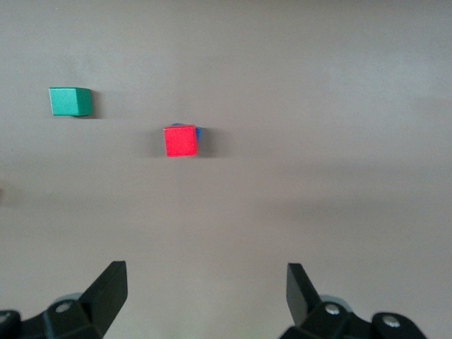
1. how wide the red block is?
Approximately 5.4cm.
2. Give me the depth of the red block.
About 46.1cm.
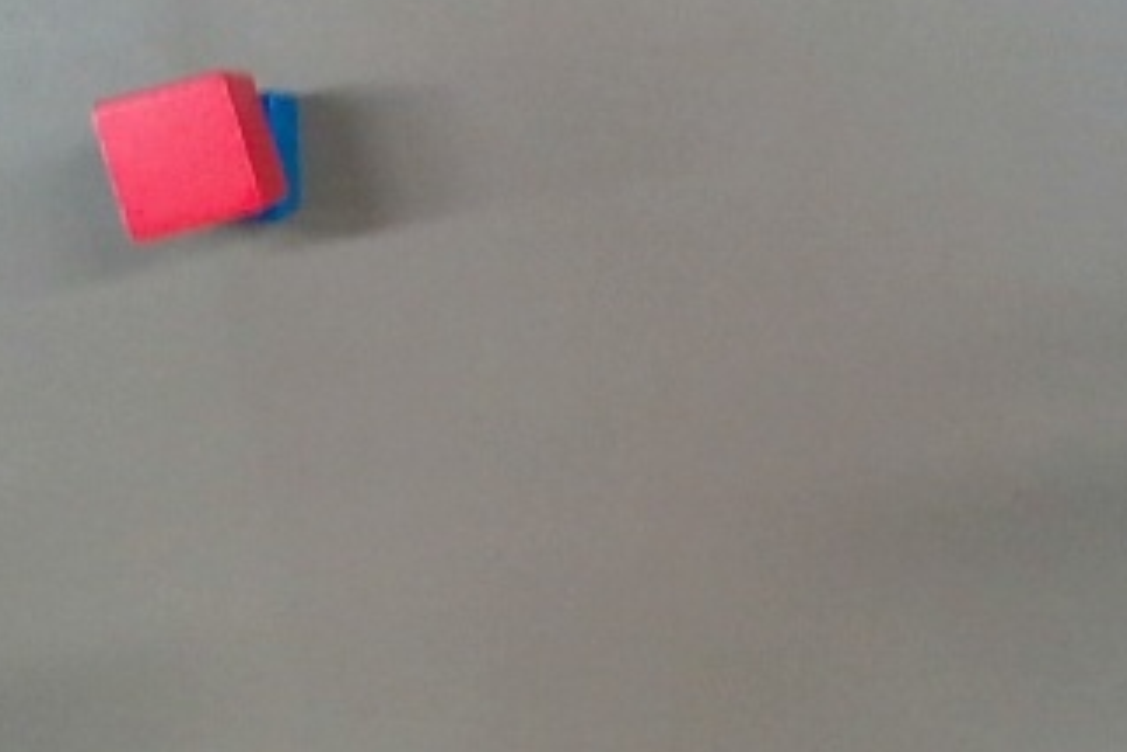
3. Give me the depth of the red block.
About 44.4cm.
